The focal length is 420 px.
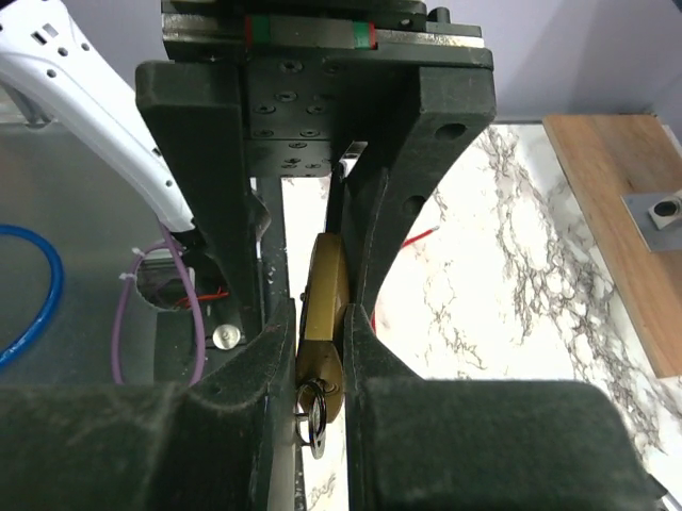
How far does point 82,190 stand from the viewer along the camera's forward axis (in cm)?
54.4

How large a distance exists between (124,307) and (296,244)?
21.7cm

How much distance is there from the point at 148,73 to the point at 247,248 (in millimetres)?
64

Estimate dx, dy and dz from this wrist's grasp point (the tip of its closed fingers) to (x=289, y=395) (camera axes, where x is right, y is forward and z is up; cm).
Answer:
(-0.6, -5.9, -1.0)

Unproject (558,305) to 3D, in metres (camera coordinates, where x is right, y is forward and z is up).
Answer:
(0.288, 0.557, -0.063)

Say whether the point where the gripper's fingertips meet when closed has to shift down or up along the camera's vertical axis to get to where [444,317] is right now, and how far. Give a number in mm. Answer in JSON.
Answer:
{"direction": "down", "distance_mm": 56}

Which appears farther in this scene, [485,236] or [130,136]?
[485,236]

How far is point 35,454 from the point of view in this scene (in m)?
0.03

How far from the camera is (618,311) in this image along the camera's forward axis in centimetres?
56.4

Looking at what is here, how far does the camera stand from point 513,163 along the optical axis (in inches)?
26.11

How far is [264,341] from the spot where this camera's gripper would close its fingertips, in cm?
4.6

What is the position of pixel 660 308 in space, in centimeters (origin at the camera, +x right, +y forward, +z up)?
(42.8, 56.0, -6.8)

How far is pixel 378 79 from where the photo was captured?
0.328 ft

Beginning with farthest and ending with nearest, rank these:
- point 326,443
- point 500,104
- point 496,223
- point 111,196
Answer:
point 500,104, point 496,223, point 111,196, point 326,443

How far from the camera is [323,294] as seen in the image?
126mm

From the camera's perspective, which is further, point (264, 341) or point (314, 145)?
point (314, 145)

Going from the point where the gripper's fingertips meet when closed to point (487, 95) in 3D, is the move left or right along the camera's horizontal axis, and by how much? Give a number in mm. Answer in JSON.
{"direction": "right", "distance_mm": 40}

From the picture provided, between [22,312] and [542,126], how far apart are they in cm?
79.6

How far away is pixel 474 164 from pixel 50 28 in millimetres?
548

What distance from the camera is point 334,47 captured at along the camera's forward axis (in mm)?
91

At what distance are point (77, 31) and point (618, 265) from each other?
67.1cm

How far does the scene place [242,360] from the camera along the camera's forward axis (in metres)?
0.09

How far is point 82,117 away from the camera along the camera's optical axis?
0.31 m

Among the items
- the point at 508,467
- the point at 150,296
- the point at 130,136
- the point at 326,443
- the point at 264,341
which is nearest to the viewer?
the point at 508,467

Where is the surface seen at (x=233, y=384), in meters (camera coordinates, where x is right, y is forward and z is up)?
(-0.021, 0.079, -0.024)

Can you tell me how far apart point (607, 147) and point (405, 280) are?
441mm
